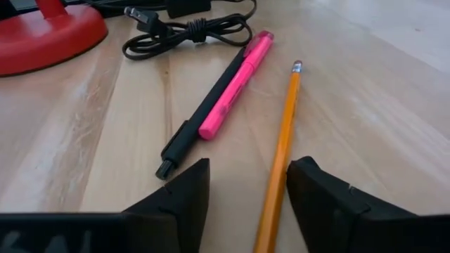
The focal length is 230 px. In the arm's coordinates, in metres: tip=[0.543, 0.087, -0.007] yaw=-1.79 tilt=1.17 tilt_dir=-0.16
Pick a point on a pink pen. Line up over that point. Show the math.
Pink pen: at (235, 84)
Going straight down, the gripper lands at: (248, 173)
Gap right in the picture ≈ -0.005 m
Gap up in the picture ≈ 0.067 m
Picture right, in the arm's axes = (cos(yaw), sin(yaw)) = (cos(-1.79), sin(-1.79)) = (-0.217, -0.976)
Picture up, in the arm's axes = (-sin(yaw), cos(yaw)) = (0.976, -0.217)
Move = gap right × picture right + gap up × picture up = -0.005 × (-0.217, -0.976) + 0.067 × (0.976, -0.217) = (0.066, -0.010) m
Goal = tip + move = (0.543, 0.087) + (0.066, -0.010) = (0.609, 0.077) m
Length of the move = √(0.066² + (-0.010)²) = 0.067 m
Lined up before the move (within 0.02 m)? 0.067 ≥ 0.02, so no
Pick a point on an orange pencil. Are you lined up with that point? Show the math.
Orange pencil: at (281, 154)
Going straight down, the gripper lands at: (248, 173)
Gap right in the picture ≈ 0.017 m
Gap up in the picture ≈ 0.007 m
Picture right, in the arm's axes = (cos(yaw), sin(yaw)) = (cos(-1.79), sin(-1.79)) = (-0.217, -0.976)
Picture up, in the arm's axes = (-sin(yaw), cos(yaw)) = (0.976, -0.217)
Move = gap right × picture right + gap up × picture up = 0.017 × (-0.217, -0.976) + 0.007 × (0.976, -0.217) = (0.003, -0.018) m
Goal = tip + move = (0.543, 0.087) + (0.003, -0.018) = (0.546, 0.069) m
Length of the move = √(0.003² + (-0.018)²) = 0.018 m
Lined up (within 0.02 m)? 0.018 < 0.02, so yes
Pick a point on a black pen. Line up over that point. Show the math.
Black pen: at (204, 113)
Going straight down, the gripper lands at: (248, 173)
Gap right in the picture ≈ -0.023 m
Gap up in the picture ≈ 0.039 m
Picture right, in the arm's axes = (cos(yaw), sin(yaw)) = (cos(-1.79), sin(-1.79)) = (-0.217, -0.976)
Picture up, in the arm's axes = (-sin(yaw), cos(yaw)) = (0.976, -0.217)
Move = gap right × picture right + gap up × picture up = -0.023 × (-0.217, -0.976) + 0.039 × (0.976, -0.217) = (0.043, 0.014) m
Goal = tip + move = (0.543, 0.087) + (0.043, 0.014) = (0.586, 0.101) m
Length of the move = √(0.043² + 0.014²) = 0.045 m
Lined up before the move (within 0.02 m)? 0.045 ≥ 0.02, so no
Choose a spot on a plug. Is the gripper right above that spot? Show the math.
Plug: at (146, 20)
Going straight down, the gripper lands at: (248, 173)
Gap right in the picture ≈ -0.079 m
Gap up in the picture ≈ 0.141 m
Picture right, in the arm's axes = (cos(yaw), sin(yaw)) = (cos(-1.79), sin(-1.79)) = (-0.217, -0.976)
Picture up, in the arm's axes = (-sin(yaw), cos(yaw)) = (0.976, -0.217)
Move = gap right × picture right + gap up × picture up = -0.079 × (-0.217, -0.976) + 0.141 × (0.976, -0.217) = (0.155, 0.047) m
Goal = tip + move = (0.543, 0.087) + (0.155, 0.047) = (0.698, 0.134) m
Length of the move = √(0.155² + 0.047²) = 0.162 m
Lined up (within 0.02 m)? 0.162 ≥ 0.02, so no
